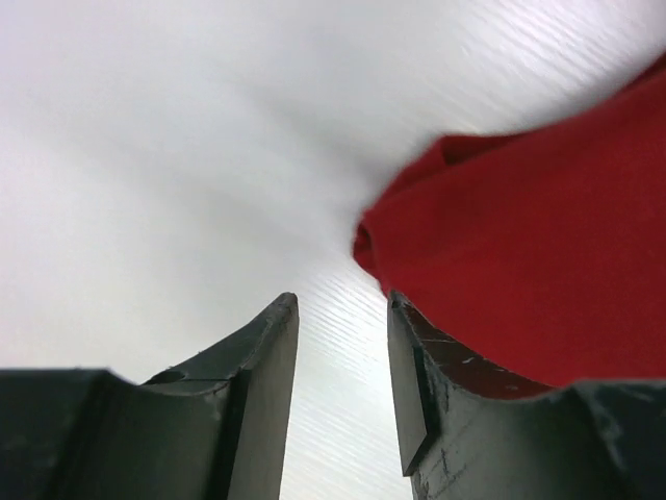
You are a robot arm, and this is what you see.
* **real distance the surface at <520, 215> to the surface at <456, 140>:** 2 in
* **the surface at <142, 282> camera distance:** 9 in
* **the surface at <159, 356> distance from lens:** 10 in
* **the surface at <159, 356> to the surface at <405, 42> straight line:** 9 in
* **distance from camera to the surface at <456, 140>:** 7 in
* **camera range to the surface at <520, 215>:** 7 in
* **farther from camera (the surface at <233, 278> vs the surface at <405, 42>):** The surface at <233, 278>
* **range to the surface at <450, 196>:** 8 in
